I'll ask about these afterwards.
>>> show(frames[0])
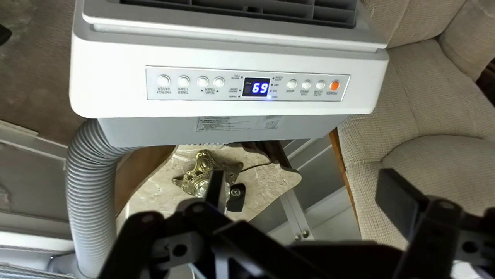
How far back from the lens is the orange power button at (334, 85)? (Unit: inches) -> Looks like 18.0 inches.
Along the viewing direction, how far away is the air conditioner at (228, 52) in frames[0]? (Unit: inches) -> Estimated at 14.5 inches.
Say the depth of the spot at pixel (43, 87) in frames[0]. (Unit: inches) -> I'd estimate 45.4 inches.
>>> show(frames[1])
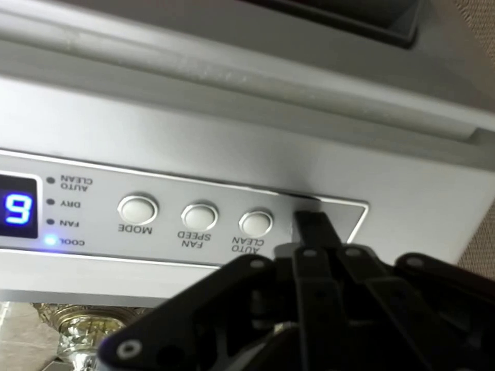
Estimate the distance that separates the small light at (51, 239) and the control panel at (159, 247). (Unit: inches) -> Somewhere around 1.7 inches.
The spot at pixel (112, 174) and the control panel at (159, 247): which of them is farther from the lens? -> The control panel at (159, 247) sits farther back.
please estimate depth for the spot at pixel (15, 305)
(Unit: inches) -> The depth is 26.2 inches.
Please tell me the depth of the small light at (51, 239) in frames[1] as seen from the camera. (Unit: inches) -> Its depth is about 6.1 inches.
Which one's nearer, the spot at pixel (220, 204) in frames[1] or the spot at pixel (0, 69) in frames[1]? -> The spot at pixel (0, 69) in frames[1], it seems.
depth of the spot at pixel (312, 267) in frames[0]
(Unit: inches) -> About 2.9 inches from the camera.
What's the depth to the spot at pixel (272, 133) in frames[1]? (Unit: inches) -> It's roughly 5.7 inches from the lens.
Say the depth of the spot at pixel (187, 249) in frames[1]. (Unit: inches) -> Somewhere near 6.8 inches.
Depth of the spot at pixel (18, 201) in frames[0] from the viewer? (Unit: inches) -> About 44.2 inches from the camera.
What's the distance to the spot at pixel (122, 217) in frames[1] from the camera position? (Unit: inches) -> 6.1 inches or so.
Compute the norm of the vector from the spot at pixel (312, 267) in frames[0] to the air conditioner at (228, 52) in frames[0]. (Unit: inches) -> Roughly 13.1 inches in a straight line.
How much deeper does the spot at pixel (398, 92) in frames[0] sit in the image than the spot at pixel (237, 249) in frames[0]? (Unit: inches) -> It's 31.8 inches deeper.
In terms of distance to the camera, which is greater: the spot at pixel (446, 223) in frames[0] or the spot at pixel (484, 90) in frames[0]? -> The spot at pixel (484, 90) in frames[0] is further.
